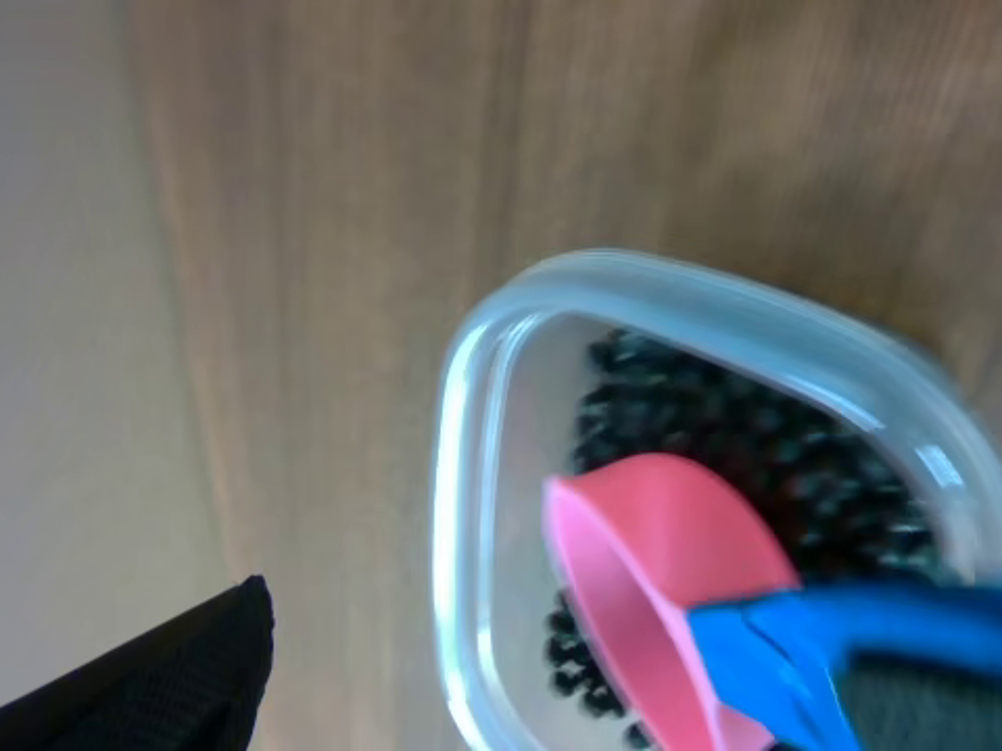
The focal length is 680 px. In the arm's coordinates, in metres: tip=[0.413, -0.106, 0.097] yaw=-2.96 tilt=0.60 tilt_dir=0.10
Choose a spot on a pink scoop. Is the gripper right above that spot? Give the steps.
Pink scoop: pixel (664, 549)
Going straight down, the gripper lands at: (782, 433)
Gap right in the image ≈ -0.010 m
Gap up in the image ≈ -0.016 m
Image right, in the arm's axes = (cos(yaw), sin(yaw)) = (cos(-2.96), sin(-2.96)) = (-0.984, -0.181)
Image up, in the arm's axes = (-sin(yaw), cos(yaw)) = (0.181, -0.984)
Move = gap right · image right + gap up · image up = -0.010 · (-0.984, -0.181) + (-0.016) · (0.181, -0.984) = (0.007, 0.018) m
New position = tip + move = (0.413, -0.106) + (0.007, 0.018) = (0.420, -0.088) m
Length of the move = √(0.007² + 0.018²) = 0.019 m
Lined up (within 0.02 m)? 0.019 < 0.02, so yes
